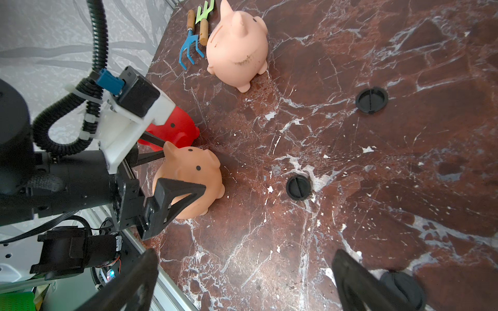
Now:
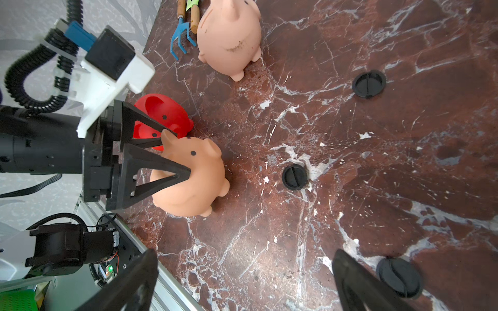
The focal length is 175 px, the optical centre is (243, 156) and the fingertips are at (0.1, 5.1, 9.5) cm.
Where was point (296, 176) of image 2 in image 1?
[299, 187]
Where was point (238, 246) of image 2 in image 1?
[241, 255]
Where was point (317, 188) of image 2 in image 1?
[320, 199]
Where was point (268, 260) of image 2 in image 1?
[271, 269]
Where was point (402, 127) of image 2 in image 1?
[404, 143]
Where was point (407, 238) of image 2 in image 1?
[409, 252]
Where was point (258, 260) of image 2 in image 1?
[260, 269]
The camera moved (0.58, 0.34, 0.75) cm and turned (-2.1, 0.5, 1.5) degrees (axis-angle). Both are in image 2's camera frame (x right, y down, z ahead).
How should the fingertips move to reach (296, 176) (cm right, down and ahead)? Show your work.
In image 1: (299, 187)
Lens distortion: small
With the camera's turn undone = (299, 187) rotated by (2.1, -0.5, -1.5) degrees = (298, 179)
Shift in y = 179 - 176 = 3 px, too small to triangulate
Estimated depth ≈ 25.5 cm
Right of the camera ≈ 7.7 cm
Down from the camera ≈ 2.7 cm
From the fingertips = (right, down, depth) - fingertips = (7.7, 2.7, 25.5) - (0.1, 5.1, 9.5) = (7.6, -2.4, 16.0) cm
Between the fingers? no
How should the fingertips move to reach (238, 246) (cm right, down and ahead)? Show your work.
In image 1: (241, 255)
Lens distortion: small
With the camera's turn undone = (241, 255) rotated by (2.1, -0.5, -1.5) degrees = (242, 247)
Shift in x = 242 - 238 = 4 px, too small to triangulate
Estimated depth ≈ 27.7 cm
Right of the camera ≈ -0.8 cm
Down from the camera ≈ 13.3 cm
From the fingertips = (right, down, depth) - fingertips = (-0.8, 13.3, 27.7) - (0.1, 5.1, 9.5) = (-0.9, 8.2, 18.2) cm
Between the fingers? no
